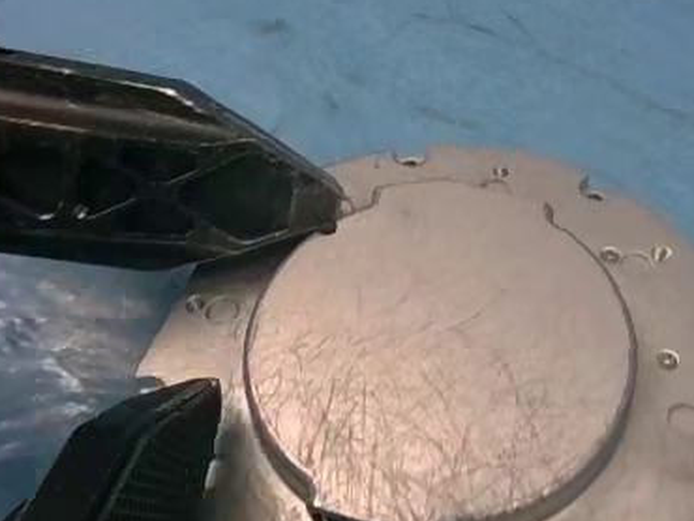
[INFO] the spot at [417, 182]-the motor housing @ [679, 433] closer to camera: the motor housing @ [679, 433]
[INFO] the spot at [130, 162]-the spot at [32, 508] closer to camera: the spot at [32, 508]
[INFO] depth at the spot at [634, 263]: 0.108 m
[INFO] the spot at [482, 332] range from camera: 0.099 m
